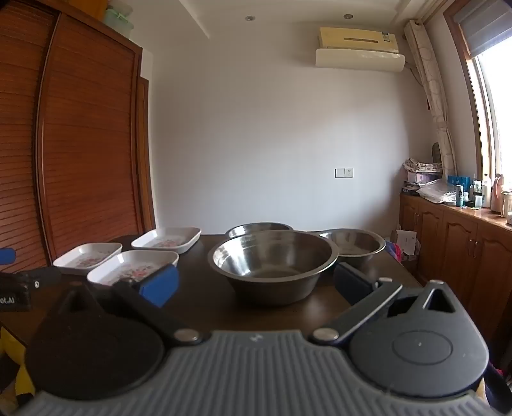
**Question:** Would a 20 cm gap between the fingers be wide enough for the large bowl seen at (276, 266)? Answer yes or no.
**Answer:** Yes

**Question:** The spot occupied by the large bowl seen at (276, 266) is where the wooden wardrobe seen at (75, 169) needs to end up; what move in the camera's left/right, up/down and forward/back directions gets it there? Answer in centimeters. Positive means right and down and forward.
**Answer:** (84.6, 26.6, -45.3)

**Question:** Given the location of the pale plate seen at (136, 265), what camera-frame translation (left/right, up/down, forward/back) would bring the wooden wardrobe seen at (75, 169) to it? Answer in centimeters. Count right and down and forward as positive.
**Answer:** (59.3, 28.1, -42.3)

